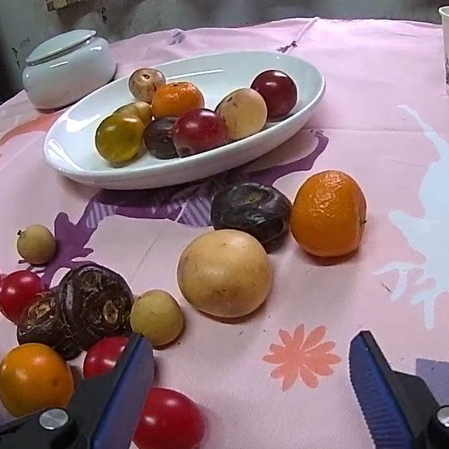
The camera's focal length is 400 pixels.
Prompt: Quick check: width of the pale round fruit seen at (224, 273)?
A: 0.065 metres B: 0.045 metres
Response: B: 0.045 metres

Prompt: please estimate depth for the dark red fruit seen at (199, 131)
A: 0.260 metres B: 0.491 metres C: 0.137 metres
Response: A: 0.260 metres

